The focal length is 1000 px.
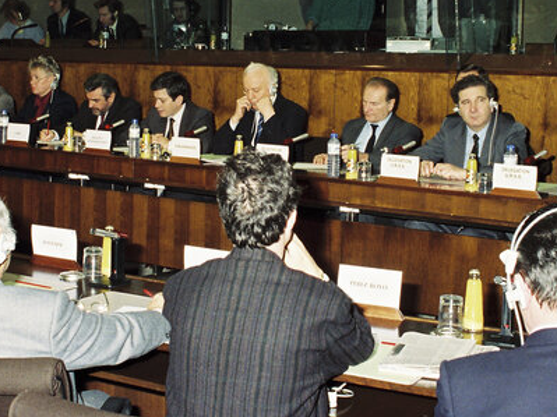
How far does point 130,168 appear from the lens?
548 cm

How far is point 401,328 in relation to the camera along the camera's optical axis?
2842 millimetres

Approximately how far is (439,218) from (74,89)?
15.4 feet

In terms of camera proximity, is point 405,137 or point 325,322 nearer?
point 325,322

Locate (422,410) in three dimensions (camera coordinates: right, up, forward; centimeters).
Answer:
(34, -48, 240)

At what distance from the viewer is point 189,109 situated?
6.49 meters

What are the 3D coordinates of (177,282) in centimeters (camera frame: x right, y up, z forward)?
(-22, -16, 219)

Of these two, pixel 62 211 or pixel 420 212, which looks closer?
pixel 420 212

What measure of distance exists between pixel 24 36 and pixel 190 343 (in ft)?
25.3

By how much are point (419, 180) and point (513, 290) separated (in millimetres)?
2845

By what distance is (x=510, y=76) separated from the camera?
635 centimetres

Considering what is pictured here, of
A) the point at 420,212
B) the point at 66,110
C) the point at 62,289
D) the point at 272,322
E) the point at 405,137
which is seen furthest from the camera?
the point at 66,110

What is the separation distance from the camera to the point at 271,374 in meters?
1.99

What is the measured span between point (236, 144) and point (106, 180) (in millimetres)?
789

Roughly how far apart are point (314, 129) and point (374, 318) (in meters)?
4.36

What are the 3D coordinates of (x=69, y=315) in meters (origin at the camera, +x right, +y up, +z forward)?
(-0.46, -0.24, 2.19)

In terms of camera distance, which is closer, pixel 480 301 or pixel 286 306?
pixel 286 306

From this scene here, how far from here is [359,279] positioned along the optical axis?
2.99 m

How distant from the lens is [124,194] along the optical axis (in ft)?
18.0

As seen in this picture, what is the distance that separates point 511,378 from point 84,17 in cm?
806

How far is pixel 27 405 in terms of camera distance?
5.32 feet

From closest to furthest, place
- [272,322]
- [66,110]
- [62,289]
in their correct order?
[272,322]
[62,289]
[66,110]

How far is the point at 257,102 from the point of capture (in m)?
6.18
